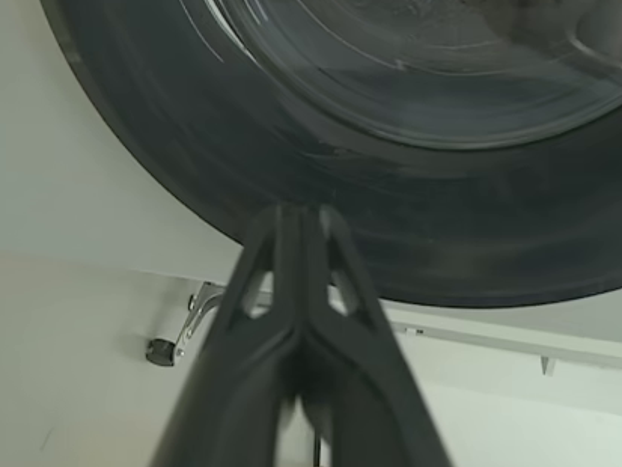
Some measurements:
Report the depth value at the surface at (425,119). 17.7 in
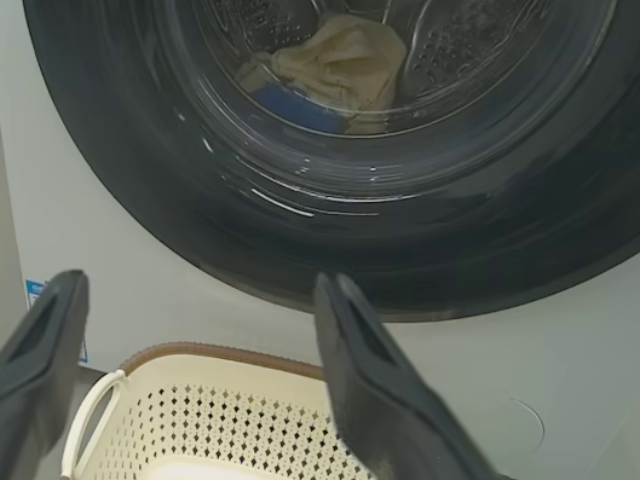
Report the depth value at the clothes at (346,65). 23.2 in
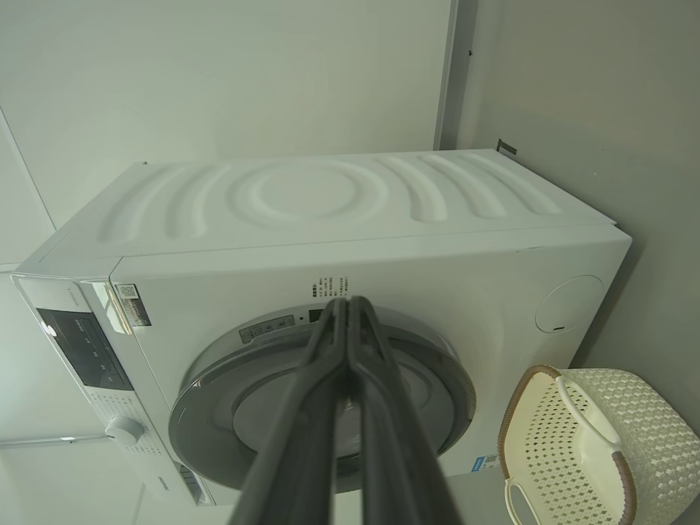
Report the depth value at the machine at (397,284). 18.2 in
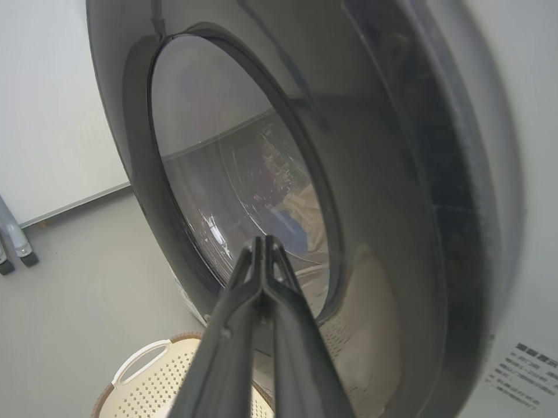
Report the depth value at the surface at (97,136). 43.2 in
